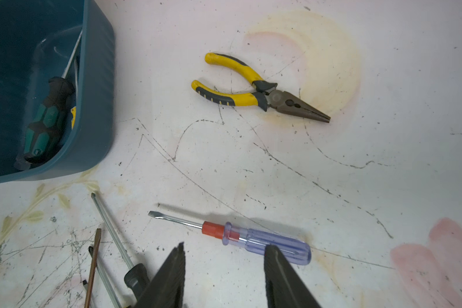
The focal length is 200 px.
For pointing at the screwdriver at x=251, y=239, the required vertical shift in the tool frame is down.
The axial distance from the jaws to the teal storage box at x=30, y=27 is 27.3 centimetres.
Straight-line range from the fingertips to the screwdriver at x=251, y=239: 9.9 centimetres.
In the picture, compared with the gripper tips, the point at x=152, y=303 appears lower.
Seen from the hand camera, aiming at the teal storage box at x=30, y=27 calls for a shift up.
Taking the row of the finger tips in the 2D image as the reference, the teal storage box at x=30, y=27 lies above it.
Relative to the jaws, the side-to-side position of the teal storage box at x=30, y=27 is 29.3 centimetres to the left.
